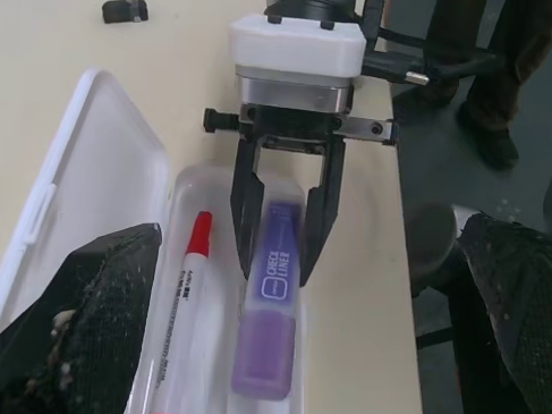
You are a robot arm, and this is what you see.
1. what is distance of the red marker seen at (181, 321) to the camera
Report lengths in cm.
Around 25 cm.
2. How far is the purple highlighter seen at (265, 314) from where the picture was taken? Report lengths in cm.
Around 24 cm.
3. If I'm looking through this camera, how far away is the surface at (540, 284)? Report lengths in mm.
Around 73 mm.
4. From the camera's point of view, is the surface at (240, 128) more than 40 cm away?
No.
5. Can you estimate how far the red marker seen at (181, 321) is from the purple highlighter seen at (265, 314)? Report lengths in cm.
Around 5 cm.
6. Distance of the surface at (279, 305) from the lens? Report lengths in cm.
Around 24 cm.
